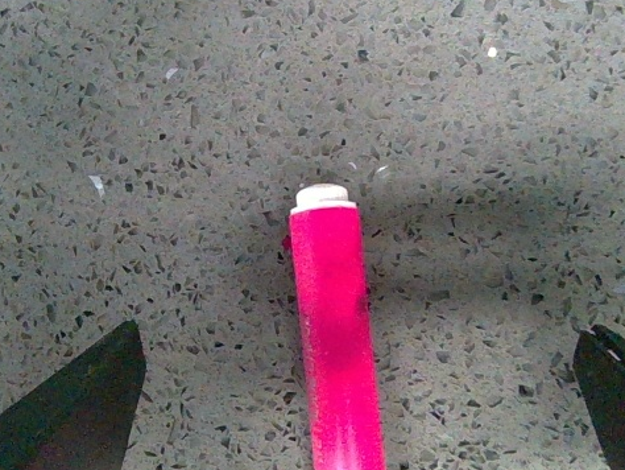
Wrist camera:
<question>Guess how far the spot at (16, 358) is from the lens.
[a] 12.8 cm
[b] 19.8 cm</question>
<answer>a</answer>
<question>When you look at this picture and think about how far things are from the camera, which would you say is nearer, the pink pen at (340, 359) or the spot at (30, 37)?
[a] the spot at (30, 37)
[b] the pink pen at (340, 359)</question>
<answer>b</answer>
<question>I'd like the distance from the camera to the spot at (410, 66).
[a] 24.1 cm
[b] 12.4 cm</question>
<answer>b</answer>
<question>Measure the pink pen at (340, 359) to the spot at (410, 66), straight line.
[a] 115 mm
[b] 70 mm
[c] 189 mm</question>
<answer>b</answer>
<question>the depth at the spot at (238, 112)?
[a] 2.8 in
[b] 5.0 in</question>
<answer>b</answer>
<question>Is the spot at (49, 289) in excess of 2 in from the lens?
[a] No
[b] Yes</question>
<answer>b</answer>
